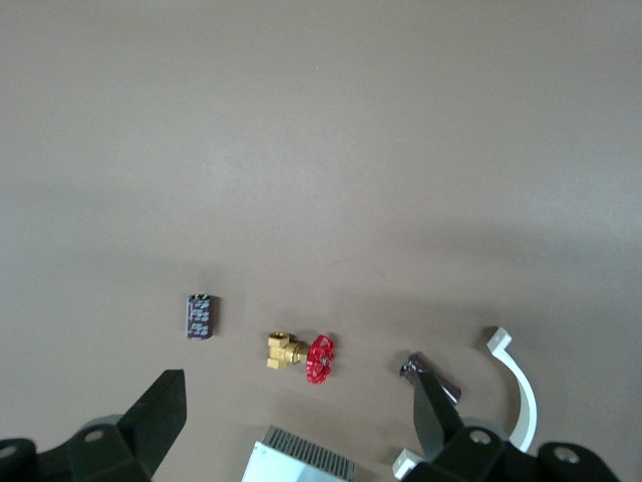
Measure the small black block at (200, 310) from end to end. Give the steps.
Physical size ≈ 5.1 cm
Edge pixels: (198, 340), (202, 294)
Size in pixels = √((202 - 198)² + (340 - 294)²) = 46 px
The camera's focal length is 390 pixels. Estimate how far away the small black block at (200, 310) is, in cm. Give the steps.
Distance from the camera = focal length × physical size / size in pixels = 390 × 5.1 / 46 = 43.2 cm
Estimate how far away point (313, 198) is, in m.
0.429
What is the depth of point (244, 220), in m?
0.442
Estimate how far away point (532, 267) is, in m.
0.403
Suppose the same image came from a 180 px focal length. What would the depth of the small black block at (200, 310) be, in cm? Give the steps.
Distance from the camera = focal length × physical size / size in pixels = 180 × 5.1 / 46 = 20.0 cm
